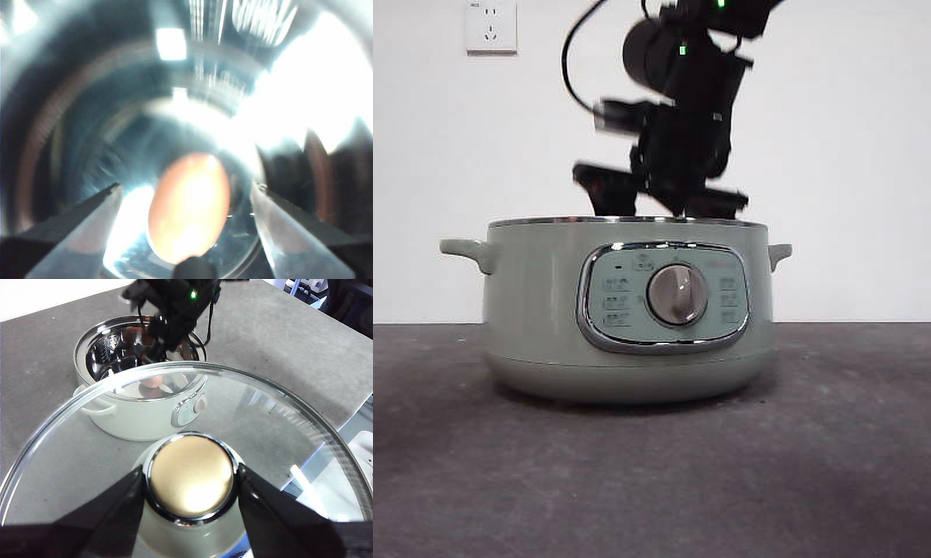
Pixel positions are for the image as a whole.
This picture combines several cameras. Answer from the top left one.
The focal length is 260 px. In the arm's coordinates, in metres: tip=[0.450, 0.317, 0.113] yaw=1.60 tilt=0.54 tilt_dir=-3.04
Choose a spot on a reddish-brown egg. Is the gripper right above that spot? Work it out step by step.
Reddish-brown egg: at (188, 206)
Where the gripper would land: (192, 188)
Offset right in the picture ≈ -0.002 m
Offset up in the picture ≈ -0.011 m
Picture right, in the arm's axes = (cos(yaw), sin(yaw)) = (cos(1.60), sin(1.60)) = (-0.029, 1.000)
Picture up, in the arm's axes = (-sin(yaw), cos(yaw)) = (-1.000, -0.029)
Move = offset right × picture right + offset up × picture up = -0.002 × (-0.029, 1.000) + (-0.011) × (-1.000, -0.029) = (0.011, -0.002) m
New position = tip + move = (0.450, 0.317) + (0.011, -0.002) = (0.461, 0.315) m
Length of the move = √(0.011² + (-0.002)²) = 0.011 m
Lined up (within 0.02 m)? 0.011 < 0.02, so yes
